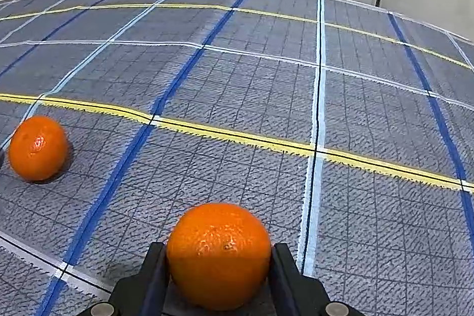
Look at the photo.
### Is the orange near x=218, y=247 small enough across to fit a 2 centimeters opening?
no

